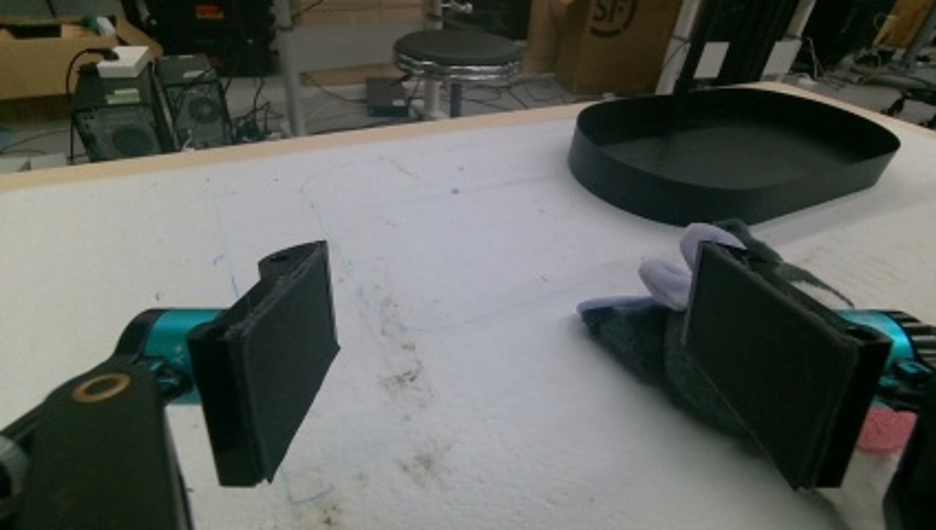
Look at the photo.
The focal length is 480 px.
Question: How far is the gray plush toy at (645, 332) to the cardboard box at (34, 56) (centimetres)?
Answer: About 245.4 cm.

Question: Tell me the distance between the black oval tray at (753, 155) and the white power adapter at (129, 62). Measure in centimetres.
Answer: About 147.3 cm.

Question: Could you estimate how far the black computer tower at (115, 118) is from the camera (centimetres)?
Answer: About 113.0 cm.

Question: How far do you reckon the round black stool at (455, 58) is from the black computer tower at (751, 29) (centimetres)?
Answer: About 164.4 cm.

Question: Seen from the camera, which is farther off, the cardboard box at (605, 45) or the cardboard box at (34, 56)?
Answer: The cardboard box at (605, 45).

